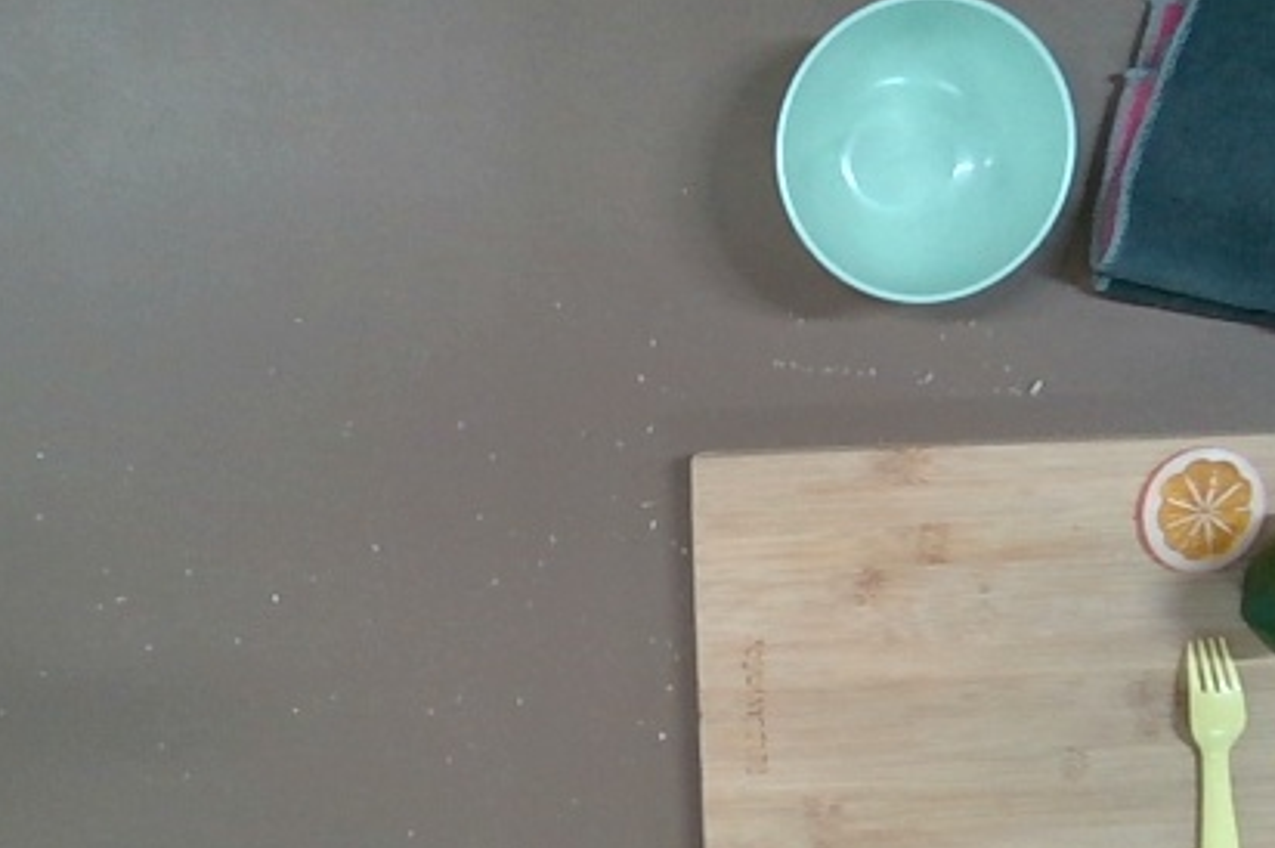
After a top-bottom mirror of this image, would the yellow fork @ (1217, 707) sit in the right or left half?
Right

If the camera pans right, will the yellow fork @ (1217, 707) drift toward the middle of the frame?
Yes

